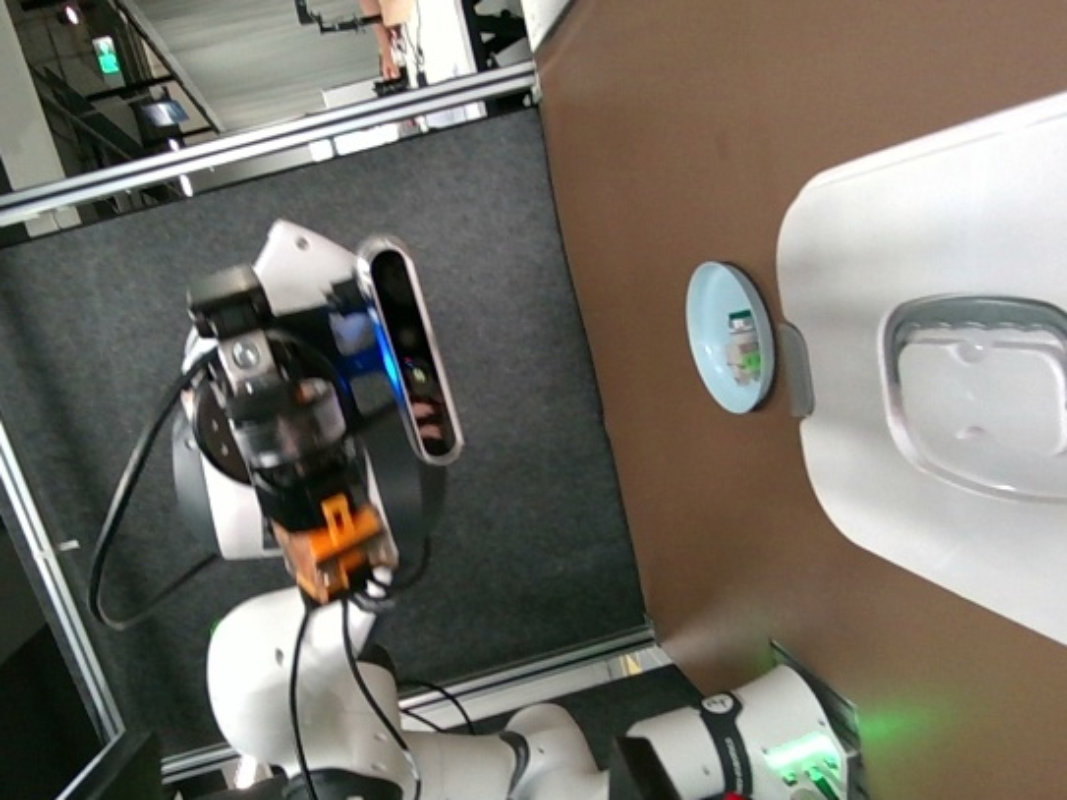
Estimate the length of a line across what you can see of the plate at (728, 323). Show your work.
Actual size ≈ 17.9 cm
Edges: (718, 262), (743, 411)
Apparent size = √((743 - 718)² + (411 - 262)²) = 151 px
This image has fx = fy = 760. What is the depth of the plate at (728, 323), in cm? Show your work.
Depth = focal length · actual size / apparent size = 760 · 17.9 / 151 = 90.1 cm
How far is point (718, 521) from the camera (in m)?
1.14
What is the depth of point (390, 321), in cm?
35.5
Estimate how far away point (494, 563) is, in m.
1.69
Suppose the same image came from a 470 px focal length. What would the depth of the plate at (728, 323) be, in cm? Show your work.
Depth = focal length · actual size / apparent size = 470 · 17.9 / 151 = 55.7 cm
